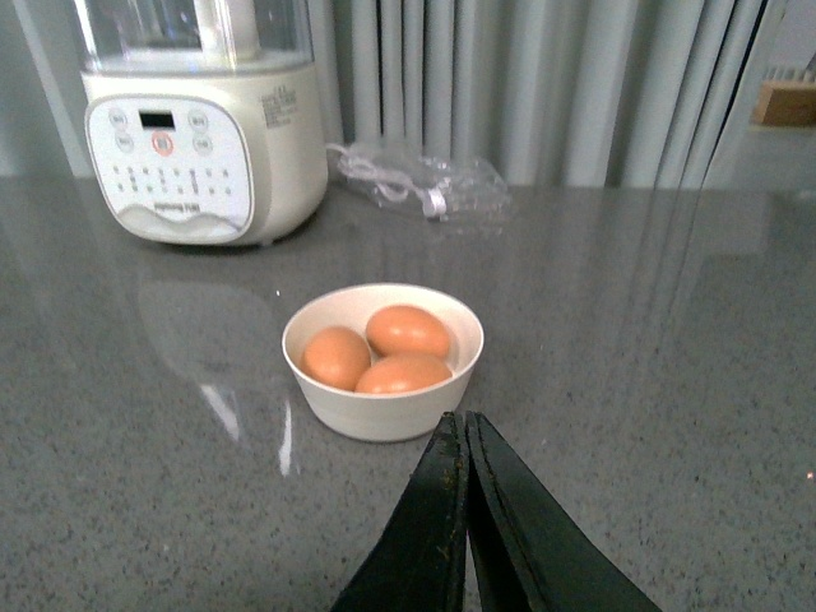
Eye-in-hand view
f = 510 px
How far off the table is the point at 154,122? 13.1 cm
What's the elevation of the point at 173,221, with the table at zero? 4.3 cm
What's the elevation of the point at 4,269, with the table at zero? 0.0 cm
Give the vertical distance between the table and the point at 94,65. 17.3 cm
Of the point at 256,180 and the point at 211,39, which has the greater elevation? the point at 211,39
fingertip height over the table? 14.4 cm
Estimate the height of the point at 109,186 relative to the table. 7.3 cm
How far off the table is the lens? 21.5 cm
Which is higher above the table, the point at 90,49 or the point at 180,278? the point at 90,49
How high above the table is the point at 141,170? 9.0 cm
